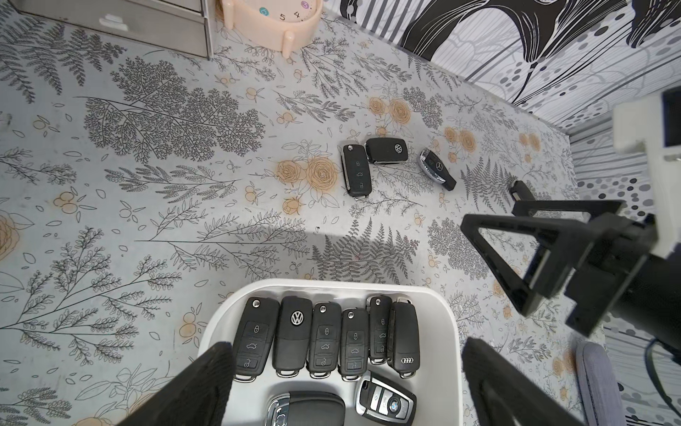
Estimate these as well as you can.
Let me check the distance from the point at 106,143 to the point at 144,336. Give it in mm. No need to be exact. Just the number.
168
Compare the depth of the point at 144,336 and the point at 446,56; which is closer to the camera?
point at 144,336
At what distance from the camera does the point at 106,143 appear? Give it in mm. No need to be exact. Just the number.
222
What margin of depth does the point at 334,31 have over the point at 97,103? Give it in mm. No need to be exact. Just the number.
133
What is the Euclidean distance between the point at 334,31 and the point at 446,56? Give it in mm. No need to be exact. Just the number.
233
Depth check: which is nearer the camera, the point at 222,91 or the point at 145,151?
point at 145,151
